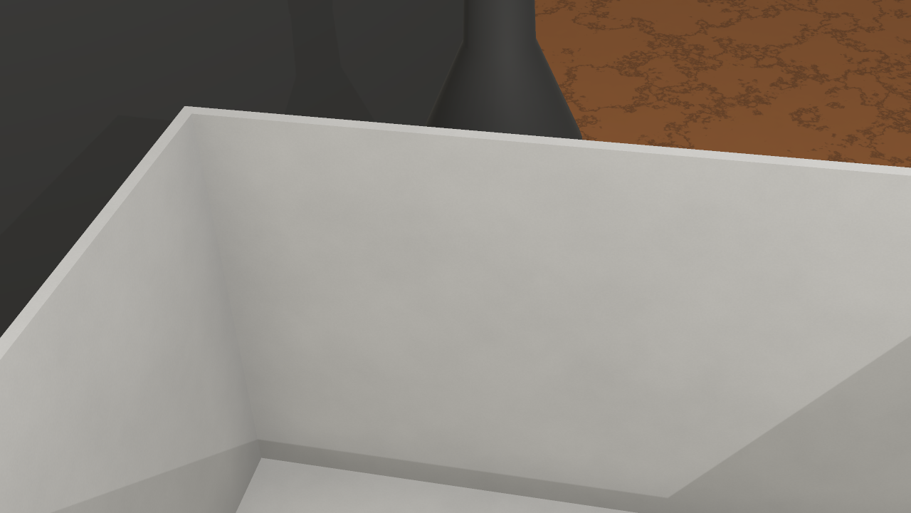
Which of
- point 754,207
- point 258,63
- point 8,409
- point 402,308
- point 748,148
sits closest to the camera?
point 8,409

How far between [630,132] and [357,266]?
6.455 ft

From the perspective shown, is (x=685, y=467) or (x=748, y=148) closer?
(x=685, y=467)

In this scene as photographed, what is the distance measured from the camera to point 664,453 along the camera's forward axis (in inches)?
21.58

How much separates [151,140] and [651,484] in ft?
1.629

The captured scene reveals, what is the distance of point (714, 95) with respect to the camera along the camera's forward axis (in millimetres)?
2536

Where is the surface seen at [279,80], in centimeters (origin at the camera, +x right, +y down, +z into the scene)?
(-14.1, -14.0, 90.0)

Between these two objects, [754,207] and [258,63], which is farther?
[258,63]

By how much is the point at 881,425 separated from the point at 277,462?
0.310m

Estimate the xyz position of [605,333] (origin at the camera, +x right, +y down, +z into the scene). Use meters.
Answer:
(0.068, 0.035, 0.510)

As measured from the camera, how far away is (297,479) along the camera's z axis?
23.78 inches

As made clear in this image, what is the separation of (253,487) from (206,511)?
2.12 inches

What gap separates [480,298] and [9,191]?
1.550 feet

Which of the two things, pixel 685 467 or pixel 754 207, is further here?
pixel 685 467

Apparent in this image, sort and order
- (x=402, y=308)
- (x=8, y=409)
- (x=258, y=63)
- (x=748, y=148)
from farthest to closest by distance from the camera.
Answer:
1. (x=748, y=148)
2. (x=258, y=63)
3. (x=402, y=308)
4. (x=8, y=409)

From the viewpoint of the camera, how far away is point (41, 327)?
38.6cm

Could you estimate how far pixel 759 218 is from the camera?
45.5 centimetres

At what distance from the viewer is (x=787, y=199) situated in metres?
0.447

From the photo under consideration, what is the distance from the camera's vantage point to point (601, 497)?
0.577 meters

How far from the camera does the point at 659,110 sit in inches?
98.09

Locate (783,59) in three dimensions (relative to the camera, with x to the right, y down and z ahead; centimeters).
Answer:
(77.6, -46.5, 265.7)

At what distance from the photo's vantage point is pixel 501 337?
0.525 m

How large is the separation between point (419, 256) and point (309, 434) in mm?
145
